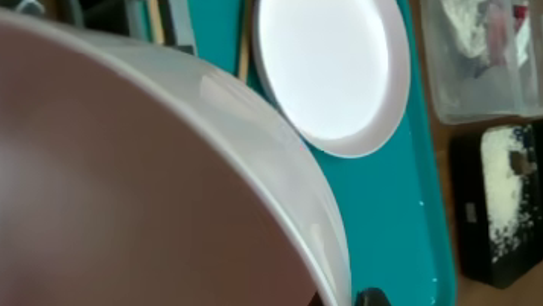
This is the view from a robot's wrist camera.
How far is the plate located at (61, 194) from where the picture was taken in meters?
0.149

Of the point at (444, 168) and the point at (276, 89), which one is farther from the camera?
point at (444, 168)

Depth of the point at (323, 3) from the viewer in meters?
0.409

Can you estimate how far the plate located at (61, 194) is from the point at (276, 89) in meters?
0.233

what is distance between the point at (444, 168) and the point at (323, 3)
Measure in meters.
0.247

